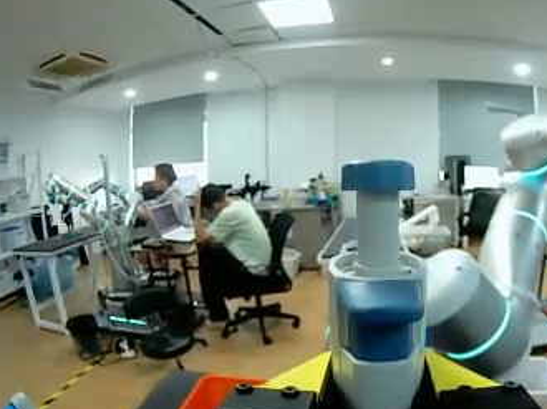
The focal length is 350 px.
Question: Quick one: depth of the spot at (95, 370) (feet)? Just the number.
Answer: 6.8

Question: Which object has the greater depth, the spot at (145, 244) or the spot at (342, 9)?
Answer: spot at (342, 9)

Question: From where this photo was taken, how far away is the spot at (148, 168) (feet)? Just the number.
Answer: 19.3

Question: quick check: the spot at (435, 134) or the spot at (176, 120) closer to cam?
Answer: spot at (435, 134)

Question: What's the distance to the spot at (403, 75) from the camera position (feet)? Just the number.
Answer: 15.2

